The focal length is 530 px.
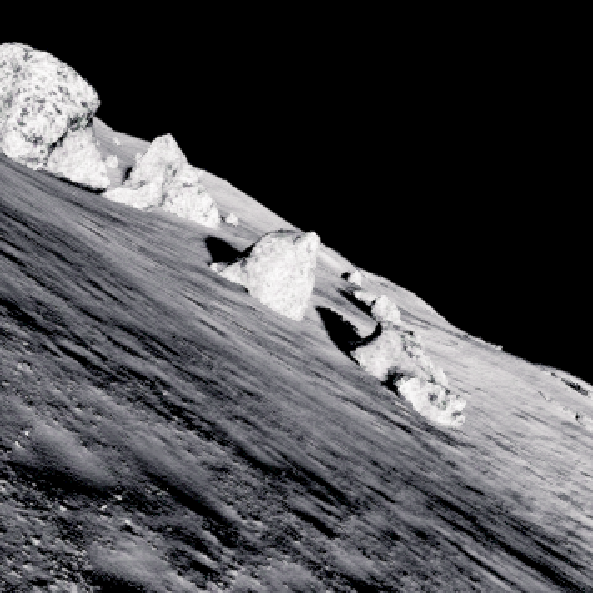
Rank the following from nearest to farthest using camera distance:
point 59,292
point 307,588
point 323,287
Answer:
point 307,588
point 59,292
point 323,287

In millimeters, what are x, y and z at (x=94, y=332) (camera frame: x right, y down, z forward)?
(-3489, 596, 8895)

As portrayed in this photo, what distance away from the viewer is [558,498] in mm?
26652

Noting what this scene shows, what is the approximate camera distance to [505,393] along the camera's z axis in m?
41.9

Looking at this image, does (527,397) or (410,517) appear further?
(527,397)

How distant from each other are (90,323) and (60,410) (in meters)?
3.94

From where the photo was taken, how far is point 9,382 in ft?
17.4

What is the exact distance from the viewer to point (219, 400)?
10.1 meters

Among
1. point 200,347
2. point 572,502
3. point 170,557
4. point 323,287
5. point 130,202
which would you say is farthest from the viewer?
point 323,287

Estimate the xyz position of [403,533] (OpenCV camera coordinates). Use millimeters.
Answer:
(1690, 3876, 9957)

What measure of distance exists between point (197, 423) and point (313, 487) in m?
2.22

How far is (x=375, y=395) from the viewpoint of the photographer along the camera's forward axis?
75.7ft

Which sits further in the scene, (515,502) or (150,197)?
(150,197)

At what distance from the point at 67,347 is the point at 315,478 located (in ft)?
15.4

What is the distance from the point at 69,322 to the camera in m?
8.51

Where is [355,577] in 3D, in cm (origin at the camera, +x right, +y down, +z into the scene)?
(61, 320, 690)

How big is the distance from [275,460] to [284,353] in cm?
1126

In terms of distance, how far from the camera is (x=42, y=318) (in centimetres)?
781

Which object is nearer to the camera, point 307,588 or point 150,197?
point 307,588

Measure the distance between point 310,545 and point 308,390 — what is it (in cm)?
999

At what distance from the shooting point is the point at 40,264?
35.7 feet

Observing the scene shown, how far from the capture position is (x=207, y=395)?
985 cm

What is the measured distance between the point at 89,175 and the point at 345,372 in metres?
24.8
